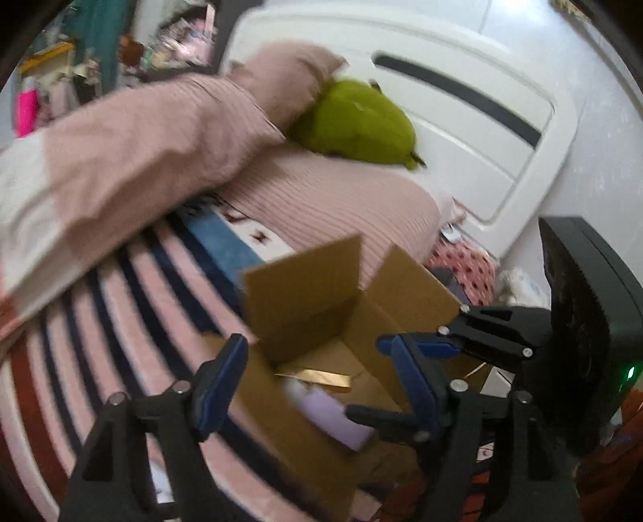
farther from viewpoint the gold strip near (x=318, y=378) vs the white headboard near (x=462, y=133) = white headboard
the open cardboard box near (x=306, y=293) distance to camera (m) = 0.222
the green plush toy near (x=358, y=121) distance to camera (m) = 0.485
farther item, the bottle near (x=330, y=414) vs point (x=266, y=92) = point (x=266, y=92)
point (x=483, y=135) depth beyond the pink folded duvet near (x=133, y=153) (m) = 0.178
